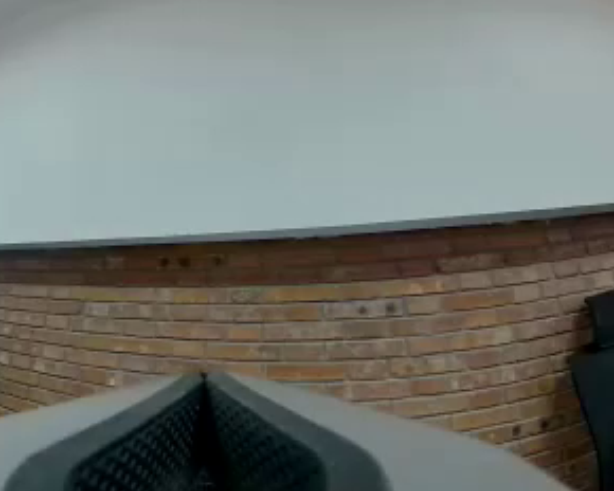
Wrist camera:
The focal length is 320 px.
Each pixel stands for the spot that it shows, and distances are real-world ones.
> Say how far the point at (456,94) is from the point at (202,20).
Around 106.2 centimetres.
> What's the distance from my viewpoint to the point at (456,94)?
It's about 103.9 centimetres away.
> how far between the point at (181,176) and the point at (301,274)
Roughly 49.4 centimetres.
> From this vantage point, how far off is the point at (181,176)?
Roughly 94.7 centimetres.
> Let me check the distance from the point at (310,75) to the point at (24,39).
Roughly 180.1 centimetres.
> Checking: how far is the point at (301,274) from my camera right now?
It's roughly 102.1 centimetres from the lens.
